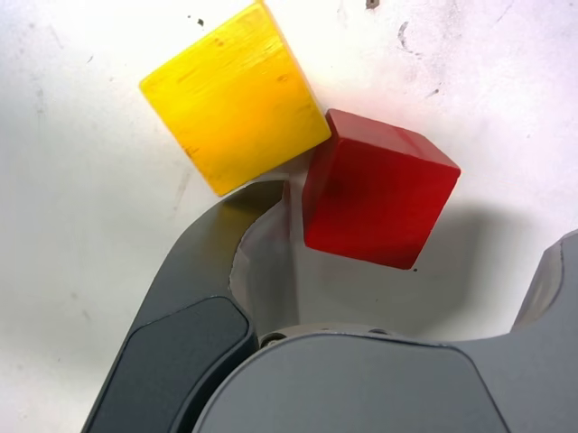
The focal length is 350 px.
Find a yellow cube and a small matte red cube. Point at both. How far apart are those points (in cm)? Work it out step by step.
Yellow cube: at (233, 99), depth ≈ 9.7 cm
Small matte red cube: at (380, 184), depth ≈ 10.9 cm
Difference across the image ≈ 4.9 cm
Depth difference = 10.9 − 9.7 = 1.2 cm
Straight-line distance = √(difference across the image² + depth difference²) = √(4.9² + 1.2²) = 5.0 cm
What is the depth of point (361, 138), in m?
0.105
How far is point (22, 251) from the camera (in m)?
0.170
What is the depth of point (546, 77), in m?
0.131
